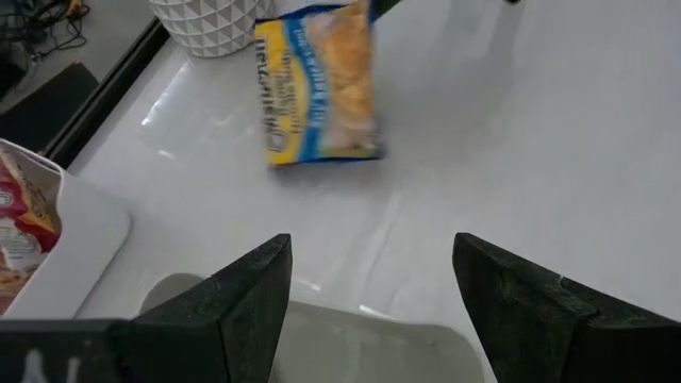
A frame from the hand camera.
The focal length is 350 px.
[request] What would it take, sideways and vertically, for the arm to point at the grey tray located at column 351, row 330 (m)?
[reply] Left: 0.004 meters, then down: 0.123 meters
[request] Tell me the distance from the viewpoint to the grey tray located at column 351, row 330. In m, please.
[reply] 0.251 meters
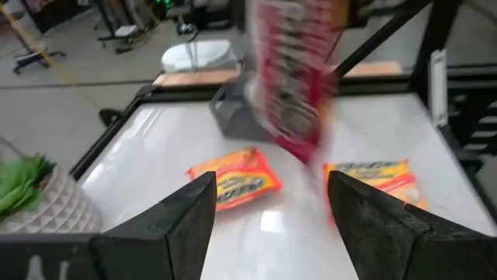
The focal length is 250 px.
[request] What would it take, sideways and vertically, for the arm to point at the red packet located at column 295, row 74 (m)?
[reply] Right: 0.005 meters, then up: 0.048 meters
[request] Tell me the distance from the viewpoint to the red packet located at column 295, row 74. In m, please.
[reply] 0.082 meters
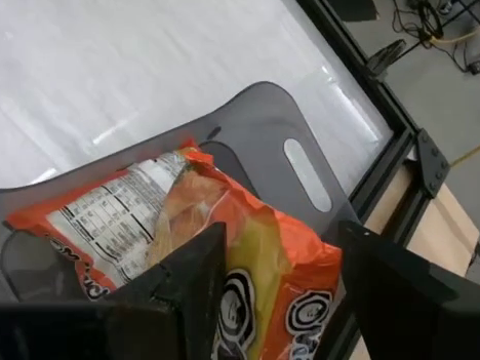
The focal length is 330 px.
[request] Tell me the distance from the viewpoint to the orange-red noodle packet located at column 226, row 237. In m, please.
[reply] 0.096 meters
